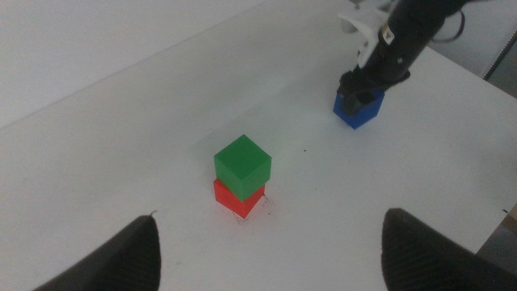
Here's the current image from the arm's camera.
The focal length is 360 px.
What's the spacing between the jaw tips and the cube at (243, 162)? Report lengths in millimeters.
315 millimeters

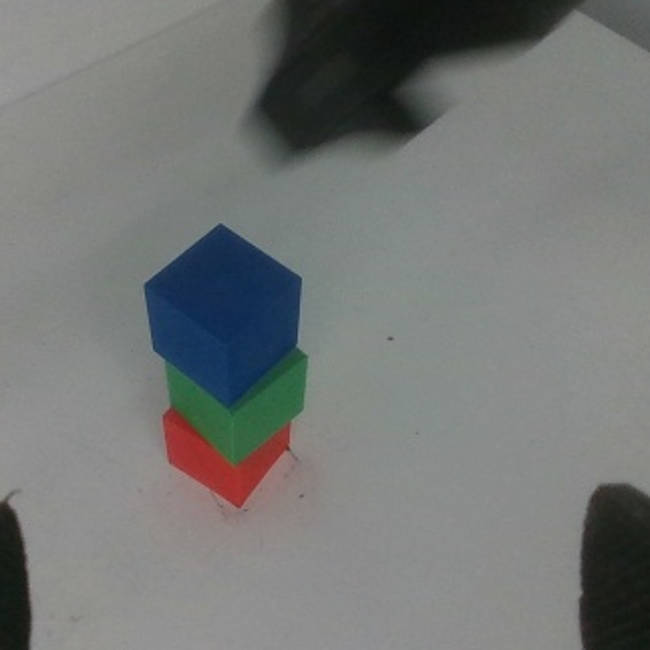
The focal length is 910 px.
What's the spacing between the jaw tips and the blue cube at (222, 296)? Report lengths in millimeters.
284 millimeters

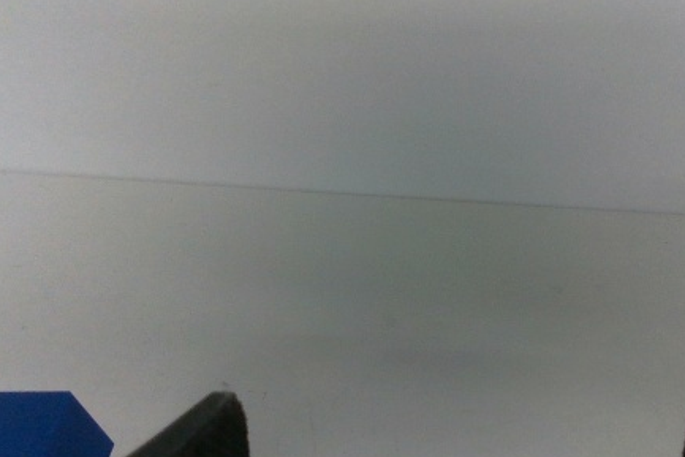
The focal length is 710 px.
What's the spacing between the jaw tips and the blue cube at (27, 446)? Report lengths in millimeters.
286 millimeters

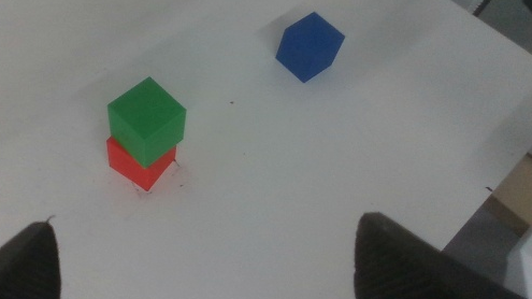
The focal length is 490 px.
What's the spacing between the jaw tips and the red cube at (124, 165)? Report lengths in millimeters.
363 millimeters

